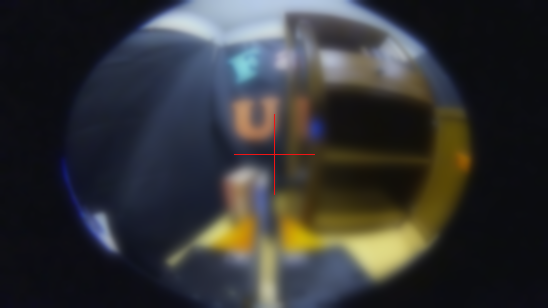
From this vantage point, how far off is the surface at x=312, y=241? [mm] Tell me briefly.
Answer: The surface at x=312, y=241 sits about 80 millimetres away.
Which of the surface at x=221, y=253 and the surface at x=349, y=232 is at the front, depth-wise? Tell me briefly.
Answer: Going with the surface at x=221, y=253.
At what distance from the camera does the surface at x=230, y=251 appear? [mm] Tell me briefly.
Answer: Roughly 63 millimetres from the viewpoint.
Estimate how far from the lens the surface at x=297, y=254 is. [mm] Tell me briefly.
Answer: Around 61 millimetres.
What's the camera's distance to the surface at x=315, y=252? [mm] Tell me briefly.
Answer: I'd estimate 61 millimetres.
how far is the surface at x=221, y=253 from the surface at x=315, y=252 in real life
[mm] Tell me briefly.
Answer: I'd say 58 millimetres.
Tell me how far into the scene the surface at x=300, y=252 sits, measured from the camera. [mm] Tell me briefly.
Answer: I'd estimate 62 millimetres.
